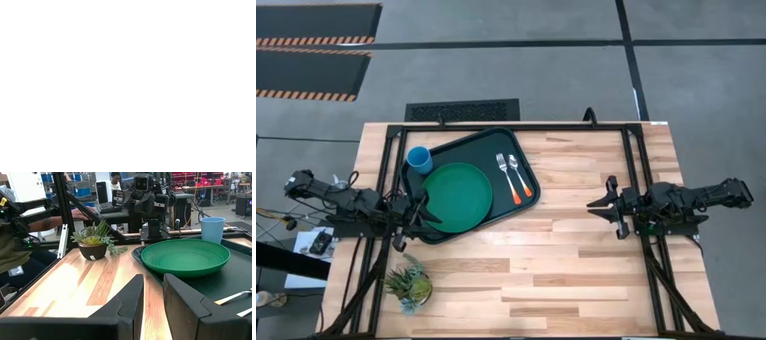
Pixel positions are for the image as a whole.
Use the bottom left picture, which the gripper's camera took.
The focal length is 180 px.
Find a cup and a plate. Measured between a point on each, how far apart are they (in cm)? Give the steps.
Cup: at (211, 229), depth ≈ 59.9 cm
Plate: at (186, 256), depth ≈ 59.5 cm
Gap in the image plane ≈ 12.3 cm
Depth gap = 59.9 − 59.5 = 0.4 cm
Total distance = √(gap in the image plane² + depth gap²) = √(12.3² + 0.4²) = 12.3 cm
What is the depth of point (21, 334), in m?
0.034
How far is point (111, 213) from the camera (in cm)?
110.4
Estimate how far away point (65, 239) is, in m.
0.697
